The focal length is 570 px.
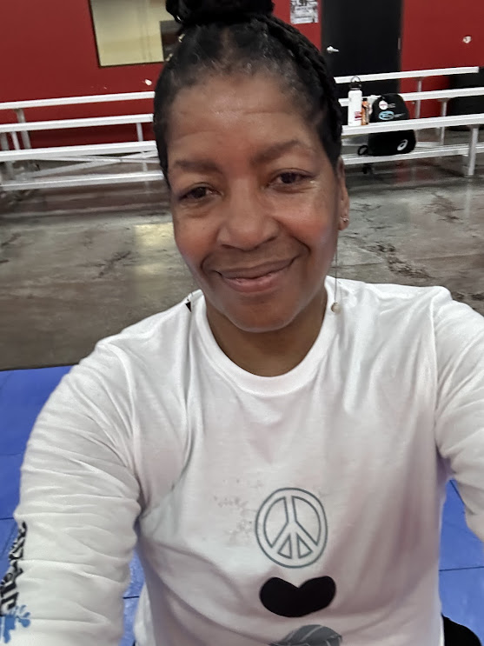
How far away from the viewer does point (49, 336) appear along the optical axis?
3.34 metres

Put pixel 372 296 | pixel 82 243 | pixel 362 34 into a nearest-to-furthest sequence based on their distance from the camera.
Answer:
pixel 372 296
pixel 82 243
pixel 362 34

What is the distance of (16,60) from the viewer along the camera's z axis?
25.4 ft

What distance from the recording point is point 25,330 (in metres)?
3.43

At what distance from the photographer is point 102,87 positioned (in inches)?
313

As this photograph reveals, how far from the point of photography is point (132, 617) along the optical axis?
1.63 meters

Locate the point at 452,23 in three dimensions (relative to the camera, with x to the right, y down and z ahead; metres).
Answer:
(2.93, -4.16, 7.98)

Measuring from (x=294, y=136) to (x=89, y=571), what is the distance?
66 centimetres

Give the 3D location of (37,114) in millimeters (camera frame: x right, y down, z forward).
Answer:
(-2808, -2868, 7891)

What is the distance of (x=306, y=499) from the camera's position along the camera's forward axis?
853 millimetres

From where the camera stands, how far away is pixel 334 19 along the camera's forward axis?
7.78 meters

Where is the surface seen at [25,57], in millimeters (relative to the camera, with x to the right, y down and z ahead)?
(-2916, -3572, 7734)

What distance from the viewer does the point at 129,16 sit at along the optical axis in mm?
7555

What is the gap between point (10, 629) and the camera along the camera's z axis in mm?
677

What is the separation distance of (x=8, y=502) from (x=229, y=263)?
1618 mm

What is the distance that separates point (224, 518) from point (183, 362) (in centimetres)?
25

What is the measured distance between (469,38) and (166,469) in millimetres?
8961

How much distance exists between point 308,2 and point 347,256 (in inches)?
203

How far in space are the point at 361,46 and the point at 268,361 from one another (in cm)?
810

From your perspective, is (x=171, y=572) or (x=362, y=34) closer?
(x=171, y=572)

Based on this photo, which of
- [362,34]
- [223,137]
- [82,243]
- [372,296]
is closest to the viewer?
[223,137]

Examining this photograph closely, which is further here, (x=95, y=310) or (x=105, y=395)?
(x=95, y=310)

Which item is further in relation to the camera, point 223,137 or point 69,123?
point 69,123
